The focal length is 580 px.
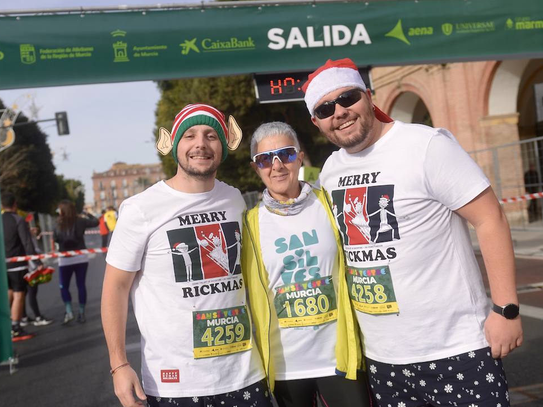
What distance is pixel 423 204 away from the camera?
2.26m

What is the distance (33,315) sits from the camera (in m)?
9.65

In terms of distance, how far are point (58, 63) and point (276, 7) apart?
2.64 metres

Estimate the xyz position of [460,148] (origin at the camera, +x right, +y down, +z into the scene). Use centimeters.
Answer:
(71, -21, 223)

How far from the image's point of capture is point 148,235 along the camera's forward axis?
7.64 feet

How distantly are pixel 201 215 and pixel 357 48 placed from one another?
5379 mm

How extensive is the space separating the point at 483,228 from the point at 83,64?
5.28 meters

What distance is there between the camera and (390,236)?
229 cm

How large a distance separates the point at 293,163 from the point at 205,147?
435mm

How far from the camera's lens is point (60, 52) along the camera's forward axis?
623cm

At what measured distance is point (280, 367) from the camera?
2389mm

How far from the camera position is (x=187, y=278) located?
2.30 m

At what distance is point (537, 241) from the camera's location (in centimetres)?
1398

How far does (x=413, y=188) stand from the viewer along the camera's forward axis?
2.25 meters

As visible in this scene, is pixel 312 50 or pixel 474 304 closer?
pixel 474 304

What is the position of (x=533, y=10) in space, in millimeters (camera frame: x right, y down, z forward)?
(3436, -2542, 7819)

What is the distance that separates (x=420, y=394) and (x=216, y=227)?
104 centimetres

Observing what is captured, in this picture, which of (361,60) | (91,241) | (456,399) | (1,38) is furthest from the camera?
(91,241)

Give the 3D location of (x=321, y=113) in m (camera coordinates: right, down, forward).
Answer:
(0.21, -0.37, 2.42)

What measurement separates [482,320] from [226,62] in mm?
5208

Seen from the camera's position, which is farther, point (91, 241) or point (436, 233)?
point (91, 241)

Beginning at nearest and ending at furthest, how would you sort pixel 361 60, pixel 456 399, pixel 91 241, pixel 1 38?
pixel 456 399 < pixel 1 38 < pixel 361 60 < pixel 91 241
